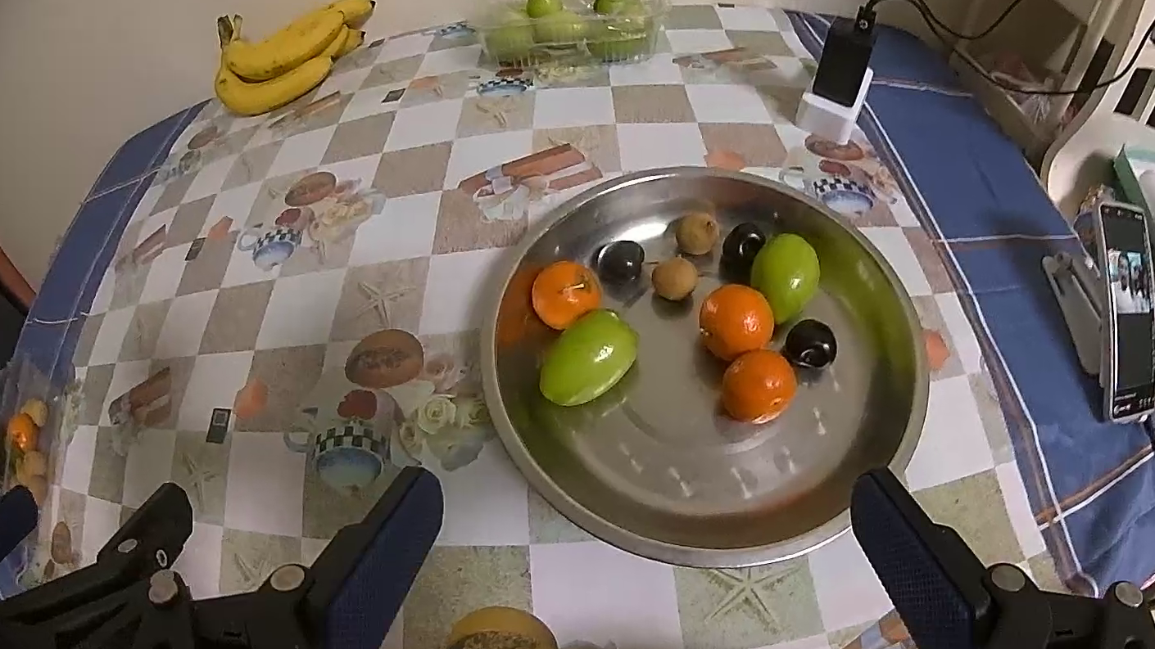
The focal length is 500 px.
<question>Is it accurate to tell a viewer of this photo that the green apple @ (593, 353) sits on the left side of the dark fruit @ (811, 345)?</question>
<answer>yes</answer>
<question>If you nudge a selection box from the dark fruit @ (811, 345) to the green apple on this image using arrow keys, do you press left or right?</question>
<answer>left</answer>
